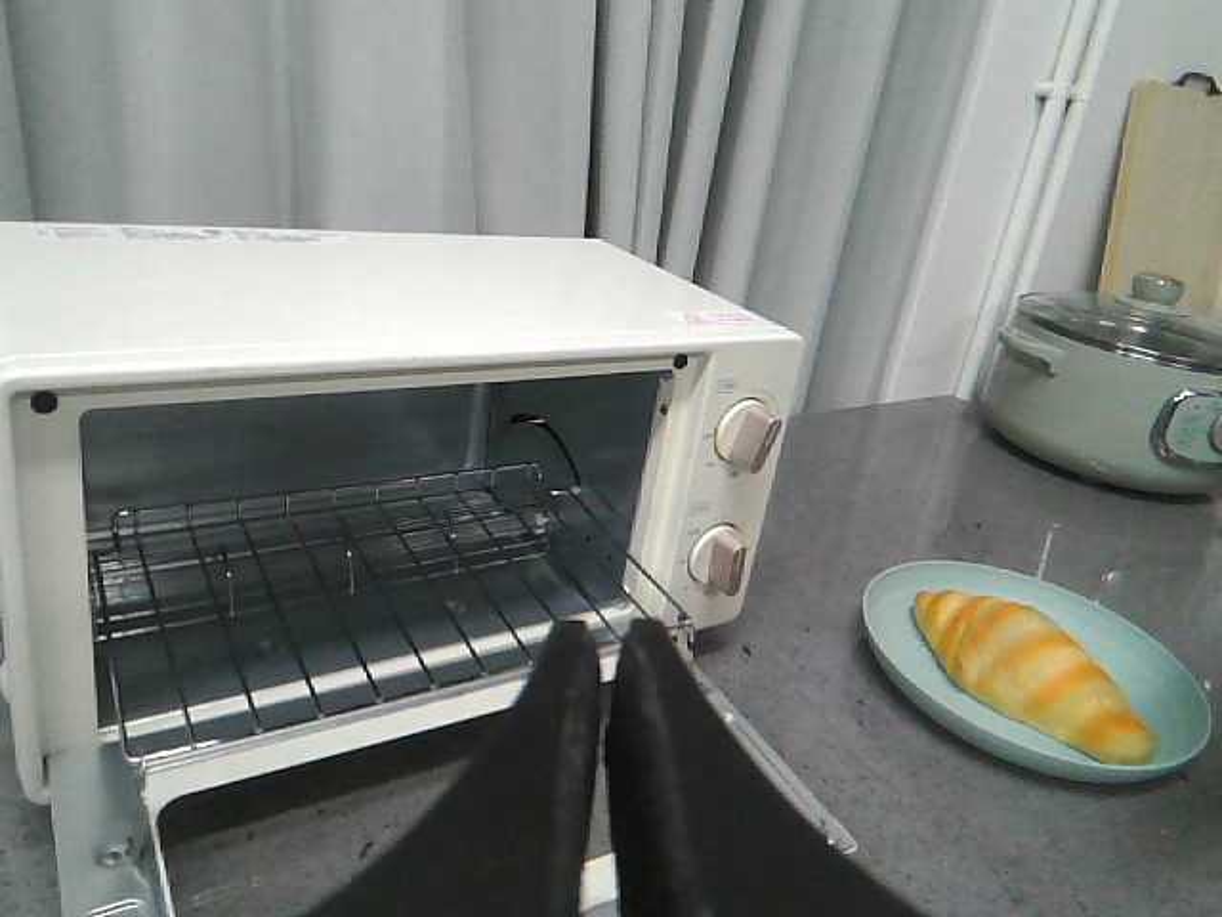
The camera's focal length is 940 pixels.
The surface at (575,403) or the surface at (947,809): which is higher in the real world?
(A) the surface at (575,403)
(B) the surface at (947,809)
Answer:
A
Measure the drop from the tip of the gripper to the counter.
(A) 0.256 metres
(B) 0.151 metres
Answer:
A
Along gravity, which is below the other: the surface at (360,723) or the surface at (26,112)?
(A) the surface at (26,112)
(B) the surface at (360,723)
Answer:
B
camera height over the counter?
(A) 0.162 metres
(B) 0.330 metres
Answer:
B
